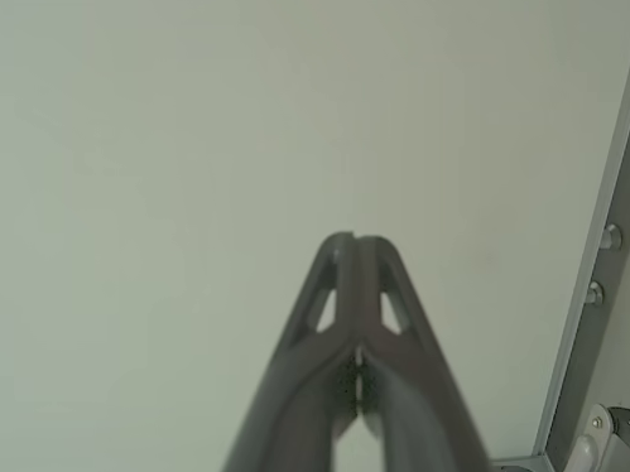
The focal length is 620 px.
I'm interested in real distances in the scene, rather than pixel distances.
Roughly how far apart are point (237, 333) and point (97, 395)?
0.715 ft

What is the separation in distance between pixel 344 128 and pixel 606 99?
310 mm

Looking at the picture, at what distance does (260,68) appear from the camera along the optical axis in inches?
26.30

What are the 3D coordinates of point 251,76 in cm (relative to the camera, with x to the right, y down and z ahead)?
(-6.8, -17.2, 67.1)

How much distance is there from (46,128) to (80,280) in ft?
0.638

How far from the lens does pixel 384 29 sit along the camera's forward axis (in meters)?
0.658

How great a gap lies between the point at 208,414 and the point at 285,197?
0.363m

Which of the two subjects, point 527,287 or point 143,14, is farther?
point 527,287

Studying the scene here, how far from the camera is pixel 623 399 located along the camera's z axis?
889mm

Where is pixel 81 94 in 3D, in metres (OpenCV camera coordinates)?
(-0.244, -0.149, 0.658)

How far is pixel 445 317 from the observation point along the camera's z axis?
0.858 m

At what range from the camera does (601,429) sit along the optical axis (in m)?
0.824

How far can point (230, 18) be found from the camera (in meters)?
0.640

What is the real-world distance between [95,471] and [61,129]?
0.543 metres

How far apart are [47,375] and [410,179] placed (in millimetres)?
546

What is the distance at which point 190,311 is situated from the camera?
2.650 feet

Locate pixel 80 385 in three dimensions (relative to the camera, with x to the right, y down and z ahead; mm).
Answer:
(-320, 203, 847)

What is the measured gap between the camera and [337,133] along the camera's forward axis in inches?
27.97

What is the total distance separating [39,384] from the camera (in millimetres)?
842
